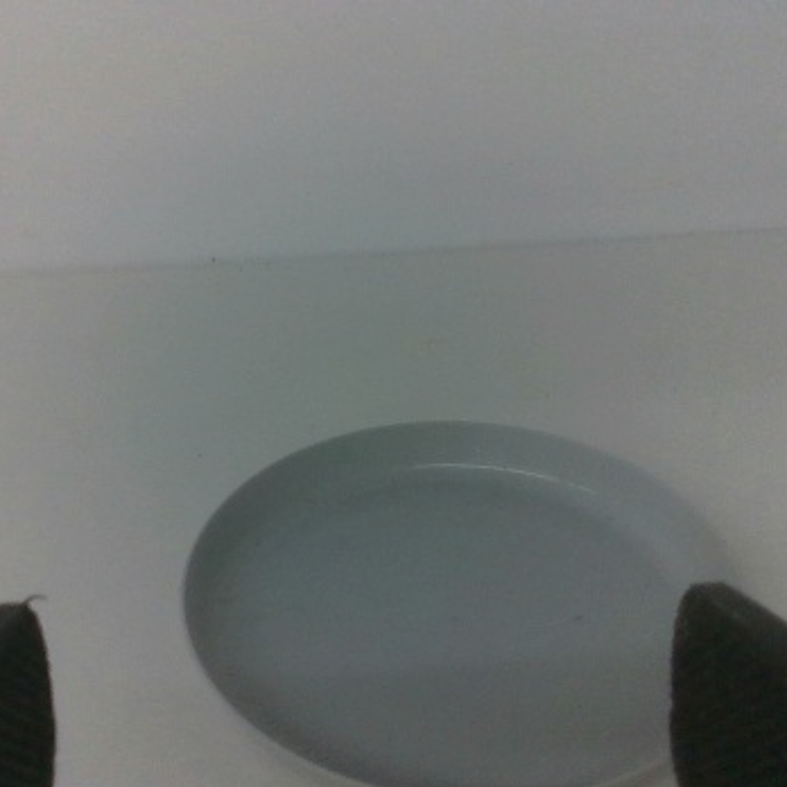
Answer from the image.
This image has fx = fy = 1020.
State the lateral offset of the grey-blue bowl located at 453,600 with respect to the gripper tips. I need it in cm. Round it.
4 centimetres right
if the hand moves 10 centimetres straight ahead, does it still fall short of the grey-blue bowl located at 453,600
Reply YES or NO.
YES
